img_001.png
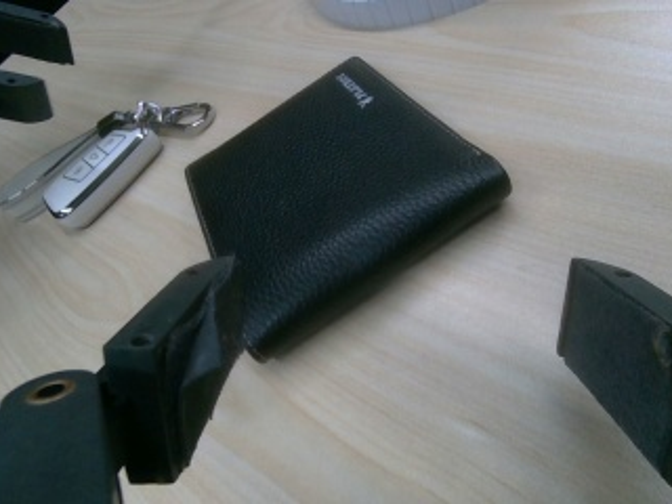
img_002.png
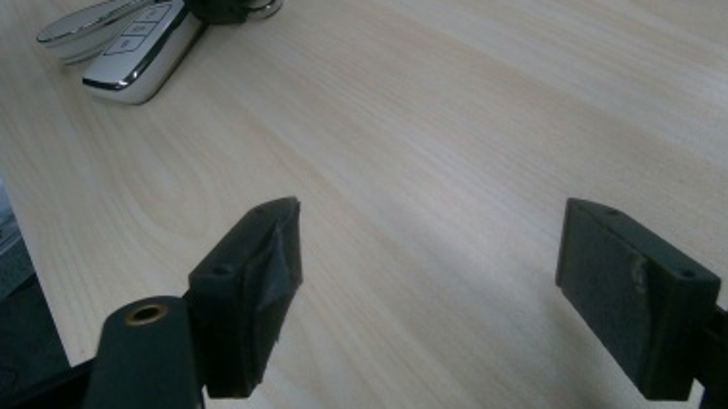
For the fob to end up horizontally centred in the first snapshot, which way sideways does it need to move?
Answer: right
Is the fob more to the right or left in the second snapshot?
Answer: left
